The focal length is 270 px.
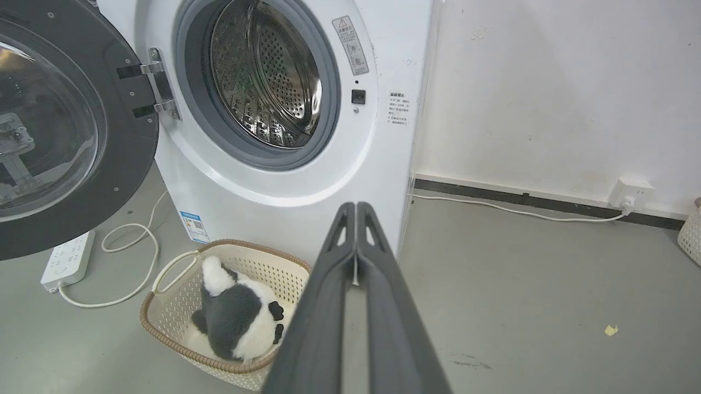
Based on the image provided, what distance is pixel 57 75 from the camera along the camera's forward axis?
38.9 centimetres

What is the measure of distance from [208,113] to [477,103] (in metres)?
0.77

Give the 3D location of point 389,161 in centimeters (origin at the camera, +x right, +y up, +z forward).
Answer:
(6.6, 5.6, 45.3)

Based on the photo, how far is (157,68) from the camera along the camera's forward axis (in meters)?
0.51

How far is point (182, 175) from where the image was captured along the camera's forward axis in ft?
2.12

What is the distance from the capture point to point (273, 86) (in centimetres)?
82.6

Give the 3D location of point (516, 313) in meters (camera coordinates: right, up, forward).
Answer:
(0.400, -0.287, 0.636)

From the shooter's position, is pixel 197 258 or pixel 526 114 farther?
pixel 526 114

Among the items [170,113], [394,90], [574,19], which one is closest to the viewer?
[394,90]

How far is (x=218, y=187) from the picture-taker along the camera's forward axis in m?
0.63

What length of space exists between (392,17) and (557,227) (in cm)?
90.3

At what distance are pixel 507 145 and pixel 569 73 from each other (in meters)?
0.25

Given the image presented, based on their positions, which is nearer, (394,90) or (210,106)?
(394,90)

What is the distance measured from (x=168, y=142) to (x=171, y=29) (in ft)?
0.79

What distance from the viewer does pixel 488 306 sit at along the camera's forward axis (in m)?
0.65

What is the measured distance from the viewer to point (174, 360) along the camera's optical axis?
0.55 metres

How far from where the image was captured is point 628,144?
0.78 metres

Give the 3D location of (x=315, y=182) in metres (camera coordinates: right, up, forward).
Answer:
(-0.070, 0.024, 0.547)

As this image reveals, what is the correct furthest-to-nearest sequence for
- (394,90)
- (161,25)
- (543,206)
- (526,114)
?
(543,206), (526,114), (161,25), (394,90)

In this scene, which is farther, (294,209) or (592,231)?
(592,231)

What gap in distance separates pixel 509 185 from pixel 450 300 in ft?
1.71

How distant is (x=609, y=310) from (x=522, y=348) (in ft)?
0.90

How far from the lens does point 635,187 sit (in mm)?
808
